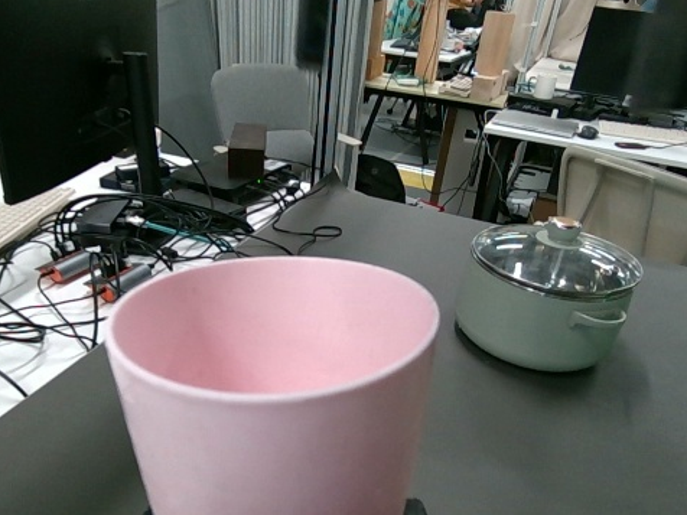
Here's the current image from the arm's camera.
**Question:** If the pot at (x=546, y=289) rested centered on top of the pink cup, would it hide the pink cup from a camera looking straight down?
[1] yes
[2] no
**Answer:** 1

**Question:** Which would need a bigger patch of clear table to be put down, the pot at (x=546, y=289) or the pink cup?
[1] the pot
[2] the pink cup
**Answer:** 1

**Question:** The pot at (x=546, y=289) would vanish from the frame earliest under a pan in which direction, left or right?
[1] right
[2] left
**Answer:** 2

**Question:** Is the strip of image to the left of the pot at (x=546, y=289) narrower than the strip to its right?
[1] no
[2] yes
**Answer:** 1

